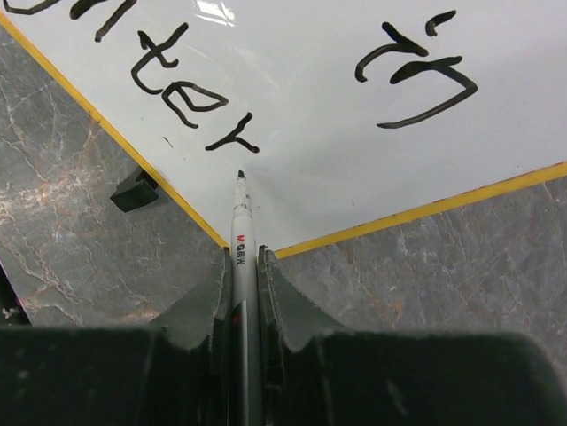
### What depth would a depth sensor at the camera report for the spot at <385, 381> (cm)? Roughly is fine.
3 cm

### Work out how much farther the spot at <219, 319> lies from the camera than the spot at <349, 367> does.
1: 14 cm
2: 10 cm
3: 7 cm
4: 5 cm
4

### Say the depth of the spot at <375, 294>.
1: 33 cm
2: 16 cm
1

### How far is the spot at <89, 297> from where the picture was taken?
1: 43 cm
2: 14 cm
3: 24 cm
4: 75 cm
3

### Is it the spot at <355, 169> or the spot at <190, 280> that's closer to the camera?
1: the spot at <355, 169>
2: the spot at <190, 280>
1

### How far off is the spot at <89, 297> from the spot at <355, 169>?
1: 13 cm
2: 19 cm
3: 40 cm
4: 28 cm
2

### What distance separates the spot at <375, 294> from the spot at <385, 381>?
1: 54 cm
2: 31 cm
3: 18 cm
2

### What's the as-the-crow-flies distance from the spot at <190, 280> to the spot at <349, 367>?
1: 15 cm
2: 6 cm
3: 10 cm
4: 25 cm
4

